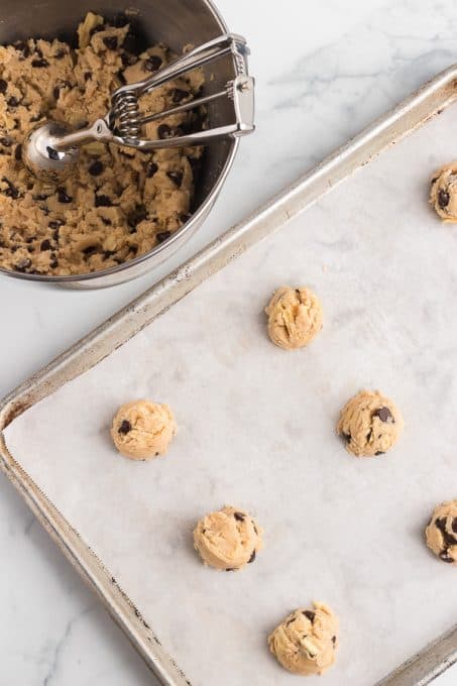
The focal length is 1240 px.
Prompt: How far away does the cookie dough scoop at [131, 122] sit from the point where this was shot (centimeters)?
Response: 79.6

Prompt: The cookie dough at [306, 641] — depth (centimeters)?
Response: 84.3

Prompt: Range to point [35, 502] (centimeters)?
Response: 87.1

